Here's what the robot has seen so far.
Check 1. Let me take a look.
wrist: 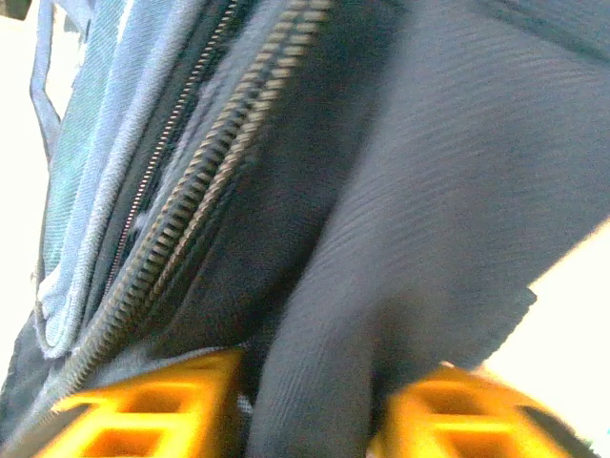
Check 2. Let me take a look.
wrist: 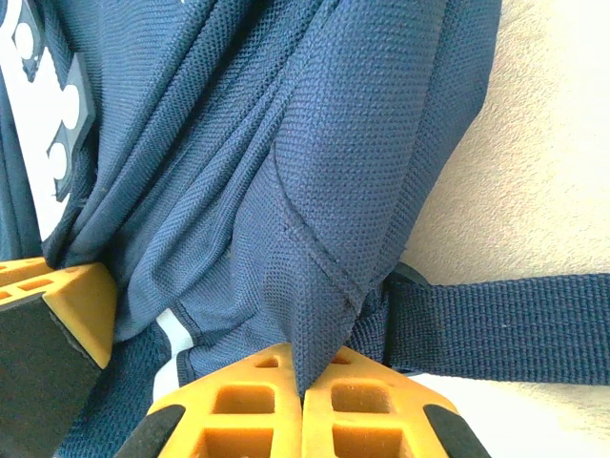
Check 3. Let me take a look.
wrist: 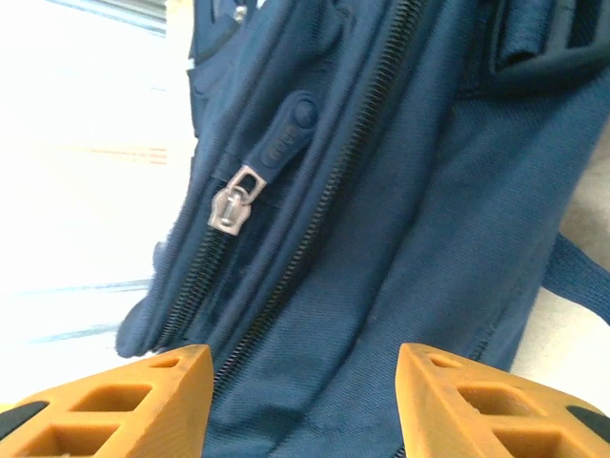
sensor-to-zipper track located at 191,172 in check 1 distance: 73 mm
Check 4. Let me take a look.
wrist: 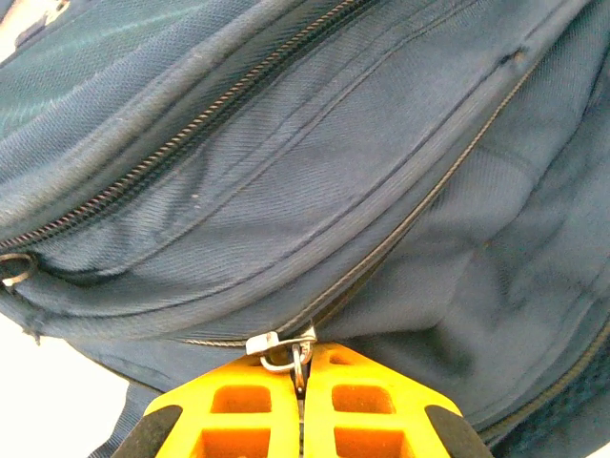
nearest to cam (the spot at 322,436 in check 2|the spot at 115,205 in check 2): the spot at 322,436 in check 2
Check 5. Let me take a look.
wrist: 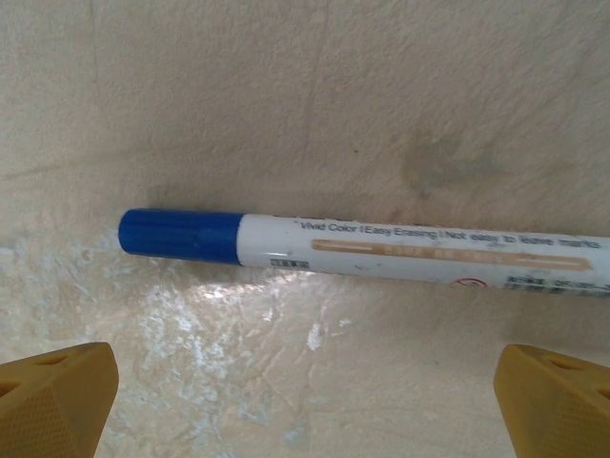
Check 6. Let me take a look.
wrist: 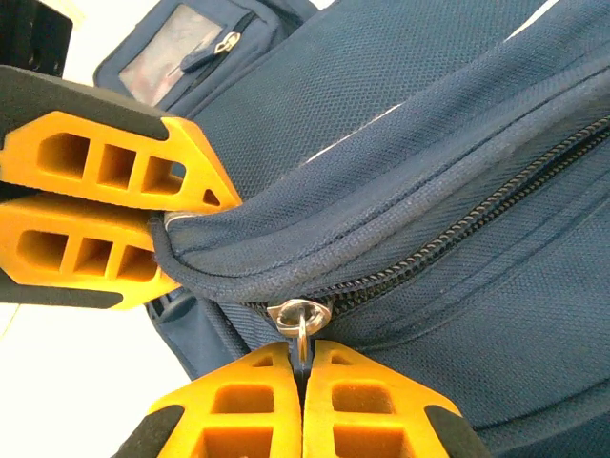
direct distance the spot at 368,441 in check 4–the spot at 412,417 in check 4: 8 mm
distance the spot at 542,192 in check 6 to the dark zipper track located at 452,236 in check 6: 31 mm
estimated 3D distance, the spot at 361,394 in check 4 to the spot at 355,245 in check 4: 29 mm
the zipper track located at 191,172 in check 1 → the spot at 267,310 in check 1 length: 35 mm
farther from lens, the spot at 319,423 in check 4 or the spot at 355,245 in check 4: the spot at 355,245 in check 4
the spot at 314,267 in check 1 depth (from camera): 72 mm
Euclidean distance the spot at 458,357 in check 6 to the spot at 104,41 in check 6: 580 mm
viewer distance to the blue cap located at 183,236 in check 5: 95 mm
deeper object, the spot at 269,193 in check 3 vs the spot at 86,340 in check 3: the spot at 86,340 in check 3
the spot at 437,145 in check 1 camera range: 66 mm
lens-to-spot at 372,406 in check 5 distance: 117 mm
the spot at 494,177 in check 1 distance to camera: 69 mm
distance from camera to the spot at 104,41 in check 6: 501 mm
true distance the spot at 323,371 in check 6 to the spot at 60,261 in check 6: 77 mm
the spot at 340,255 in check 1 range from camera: 69 mm
